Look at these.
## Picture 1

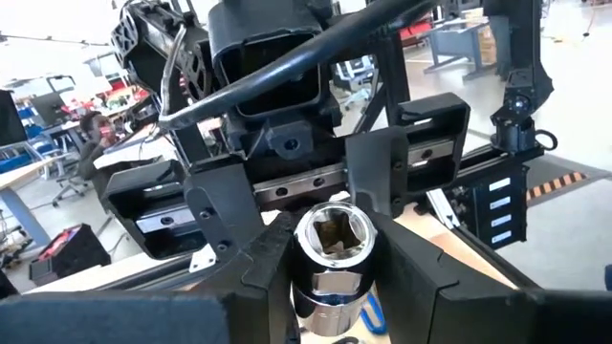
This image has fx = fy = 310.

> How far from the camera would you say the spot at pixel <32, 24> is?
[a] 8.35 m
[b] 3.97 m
b
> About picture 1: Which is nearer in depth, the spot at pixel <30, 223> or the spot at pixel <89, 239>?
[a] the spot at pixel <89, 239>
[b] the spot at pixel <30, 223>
a
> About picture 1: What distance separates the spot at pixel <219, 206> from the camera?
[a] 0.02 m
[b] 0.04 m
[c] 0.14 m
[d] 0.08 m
c
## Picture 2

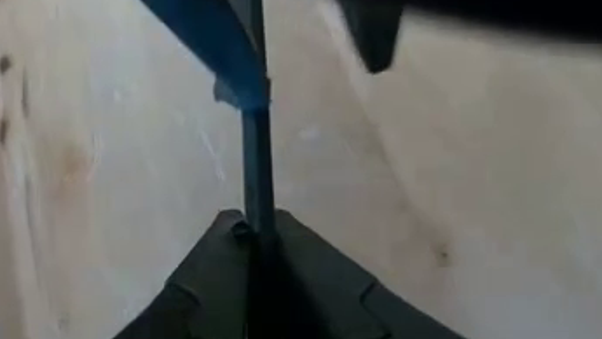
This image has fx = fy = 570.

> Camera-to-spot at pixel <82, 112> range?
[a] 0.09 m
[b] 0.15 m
b
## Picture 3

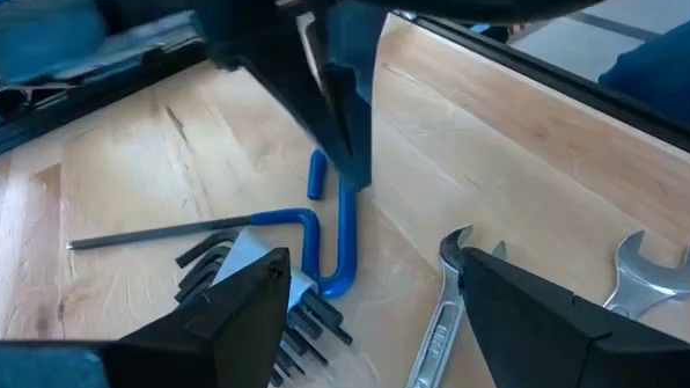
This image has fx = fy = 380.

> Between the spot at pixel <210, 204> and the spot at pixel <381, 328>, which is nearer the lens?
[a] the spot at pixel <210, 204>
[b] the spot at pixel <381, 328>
b
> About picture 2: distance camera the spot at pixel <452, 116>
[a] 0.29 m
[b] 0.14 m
b
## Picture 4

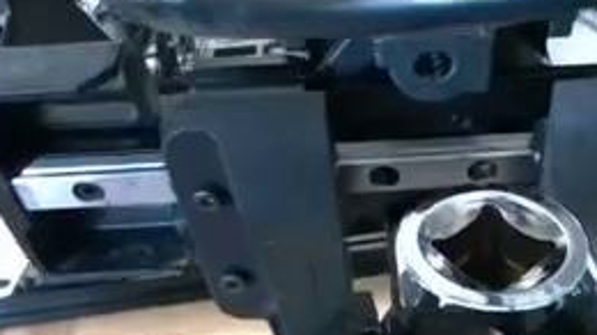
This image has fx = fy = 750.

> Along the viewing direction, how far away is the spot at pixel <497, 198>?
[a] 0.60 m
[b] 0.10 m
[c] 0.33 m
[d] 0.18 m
b
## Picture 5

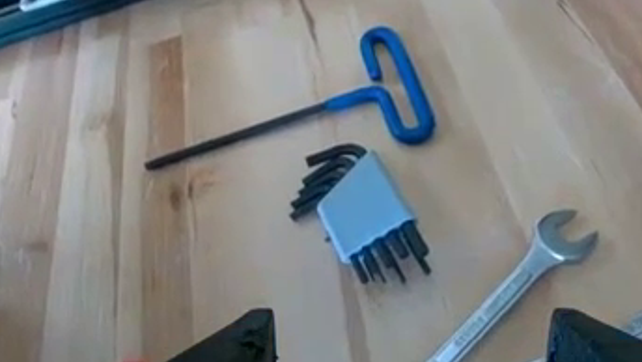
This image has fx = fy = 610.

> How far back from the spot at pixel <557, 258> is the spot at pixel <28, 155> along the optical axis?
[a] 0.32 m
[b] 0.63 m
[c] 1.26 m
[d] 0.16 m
d
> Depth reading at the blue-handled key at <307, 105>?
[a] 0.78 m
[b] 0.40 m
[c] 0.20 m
b
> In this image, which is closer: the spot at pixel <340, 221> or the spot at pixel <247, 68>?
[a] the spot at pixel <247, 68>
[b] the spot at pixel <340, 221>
b
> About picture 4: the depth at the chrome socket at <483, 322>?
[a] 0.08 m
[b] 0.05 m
a
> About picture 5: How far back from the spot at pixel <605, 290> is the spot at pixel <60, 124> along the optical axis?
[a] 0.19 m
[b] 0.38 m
a
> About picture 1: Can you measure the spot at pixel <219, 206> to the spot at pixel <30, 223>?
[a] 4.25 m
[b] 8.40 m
a
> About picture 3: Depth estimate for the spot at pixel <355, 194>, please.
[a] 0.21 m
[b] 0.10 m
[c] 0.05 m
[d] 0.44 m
a
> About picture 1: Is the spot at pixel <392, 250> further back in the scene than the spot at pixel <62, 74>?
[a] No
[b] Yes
a
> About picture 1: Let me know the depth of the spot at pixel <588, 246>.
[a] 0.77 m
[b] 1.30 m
b
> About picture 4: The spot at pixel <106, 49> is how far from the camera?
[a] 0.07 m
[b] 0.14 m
b
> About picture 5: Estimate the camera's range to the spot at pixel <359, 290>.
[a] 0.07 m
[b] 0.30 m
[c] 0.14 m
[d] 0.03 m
b
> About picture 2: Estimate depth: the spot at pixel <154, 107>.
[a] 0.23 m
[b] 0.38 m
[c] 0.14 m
c
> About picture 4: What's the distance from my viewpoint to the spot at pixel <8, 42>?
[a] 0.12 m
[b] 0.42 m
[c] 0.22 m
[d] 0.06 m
b
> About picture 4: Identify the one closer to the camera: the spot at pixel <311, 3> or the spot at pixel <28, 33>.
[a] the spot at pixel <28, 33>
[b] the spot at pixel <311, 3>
b
